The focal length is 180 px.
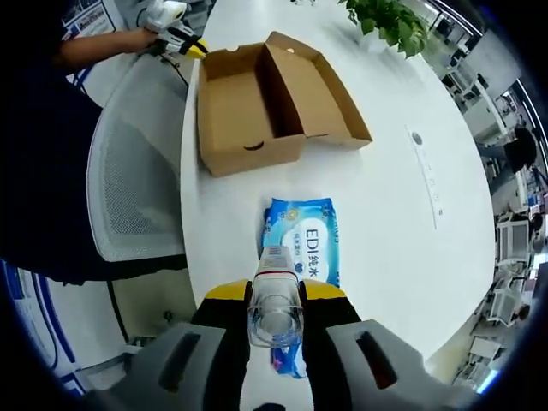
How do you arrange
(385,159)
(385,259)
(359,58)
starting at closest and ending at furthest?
(385,259)
(385,159)
(359,58)

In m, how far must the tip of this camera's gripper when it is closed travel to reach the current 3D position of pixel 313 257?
0.148

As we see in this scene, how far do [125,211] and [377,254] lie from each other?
1.489ft

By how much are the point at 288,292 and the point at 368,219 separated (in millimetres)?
290

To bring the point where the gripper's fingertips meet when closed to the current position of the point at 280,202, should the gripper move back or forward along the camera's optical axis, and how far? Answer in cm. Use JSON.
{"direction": "forward", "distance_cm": 14.2}

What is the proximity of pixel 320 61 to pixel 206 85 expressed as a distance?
11.83 inches

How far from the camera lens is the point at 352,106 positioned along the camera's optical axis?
0.323 m

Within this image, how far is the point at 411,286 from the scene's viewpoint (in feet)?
0.951

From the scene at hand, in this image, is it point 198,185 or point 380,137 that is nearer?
point 198,185

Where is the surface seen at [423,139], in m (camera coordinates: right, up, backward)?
(0.435, 0.183, -0.370)

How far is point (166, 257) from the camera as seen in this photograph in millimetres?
267

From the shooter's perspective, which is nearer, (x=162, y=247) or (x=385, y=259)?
(x=162, y=247)

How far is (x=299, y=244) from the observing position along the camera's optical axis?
0.267m

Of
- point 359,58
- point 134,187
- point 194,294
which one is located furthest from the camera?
point 359,58

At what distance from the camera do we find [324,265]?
0.263 meters

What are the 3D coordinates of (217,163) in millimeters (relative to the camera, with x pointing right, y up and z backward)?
(-87, 60, -260)

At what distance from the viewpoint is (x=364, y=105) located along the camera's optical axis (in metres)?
0.377

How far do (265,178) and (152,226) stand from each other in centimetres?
22.1

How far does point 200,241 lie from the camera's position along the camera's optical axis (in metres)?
0.299

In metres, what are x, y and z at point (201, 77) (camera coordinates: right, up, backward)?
(-0.150, 0.258, -0.284)

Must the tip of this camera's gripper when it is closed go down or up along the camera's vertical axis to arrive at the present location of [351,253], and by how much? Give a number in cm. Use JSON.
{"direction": "down", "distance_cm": 3.8}

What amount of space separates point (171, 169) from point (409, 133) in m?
0.610

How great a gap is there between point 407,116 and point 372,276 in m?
0.460

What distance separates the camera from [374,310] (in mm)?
280

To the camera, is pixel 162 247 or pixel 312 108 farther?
pixel 312 108

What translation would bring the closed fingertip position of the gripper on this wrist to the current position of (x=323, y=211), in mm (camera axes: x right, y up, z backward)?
(66, 42, -152)

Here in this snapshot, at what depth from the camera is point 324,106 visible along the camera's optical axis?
1.030ft
